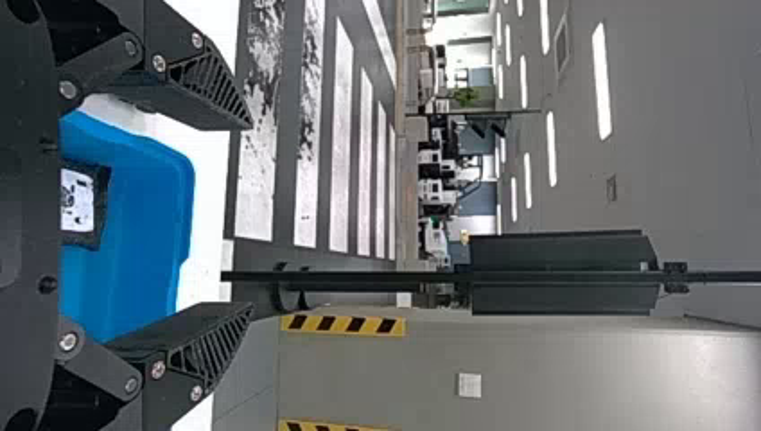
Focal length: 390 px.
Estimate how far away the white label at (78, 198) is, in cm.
36.9
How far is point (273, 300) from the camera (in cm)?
236.3
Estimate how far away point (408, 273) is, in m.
1.59
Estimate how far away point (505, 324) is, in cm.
219.5
